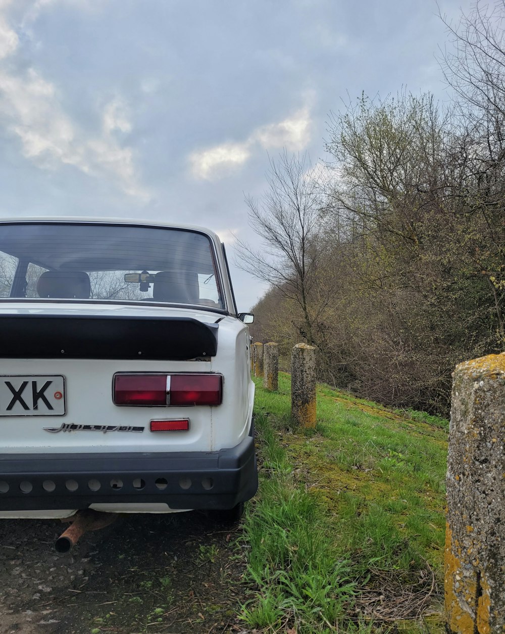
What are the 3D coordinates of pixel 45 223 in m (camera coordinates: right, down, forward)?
(-1.54, -0.70, 2.95)

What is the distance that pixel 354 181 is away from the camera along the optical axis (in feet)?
43.4

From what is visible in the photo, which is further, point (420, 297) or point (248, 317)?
point (420, 297)

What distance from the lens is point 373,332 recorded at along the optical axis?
37.8 ft

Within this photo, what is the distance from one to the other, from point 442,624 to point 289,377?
13.0 m

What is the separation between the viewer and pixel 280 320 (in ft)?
64.0

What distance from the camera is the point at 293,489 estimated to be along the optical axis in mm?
2893

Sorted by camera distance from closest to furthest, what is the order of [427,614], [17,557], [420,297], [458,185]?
1. [427,614]
2. [17,557]
3. [458,185]
4. [420,297]

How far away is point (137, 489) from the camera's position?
6.05ft

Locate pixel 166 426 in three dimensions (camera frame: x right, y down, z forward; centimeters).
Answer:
(-42, 53, 193)

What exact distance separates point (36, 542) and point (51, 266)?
5.87 feet

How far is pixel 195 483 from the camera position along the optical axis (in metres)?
1.87

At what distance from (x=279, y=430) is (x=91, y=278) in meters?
3.33

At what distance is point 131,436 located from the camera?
1.93 meters

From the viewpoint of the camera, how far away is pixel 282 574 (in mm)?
2049

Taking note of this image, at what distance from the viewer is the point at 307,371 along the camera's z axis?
16.8 ft

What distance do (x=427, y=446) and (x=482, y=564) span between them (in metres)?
4.37

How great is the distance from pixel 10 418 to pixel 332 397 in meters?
9.04

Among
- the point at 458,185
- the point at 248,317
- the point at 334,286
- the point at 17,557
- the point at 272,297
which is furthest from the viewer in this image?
the point at 272,297

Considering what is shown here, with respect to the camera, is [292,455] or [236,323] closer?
[236,323]

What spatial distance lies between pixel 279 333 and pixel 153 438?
697 inches

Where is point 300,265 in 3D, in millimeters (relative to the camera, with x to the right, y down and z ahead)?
(2177, -2314, 17906)

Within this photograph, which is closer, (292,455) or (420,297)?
(292,455)
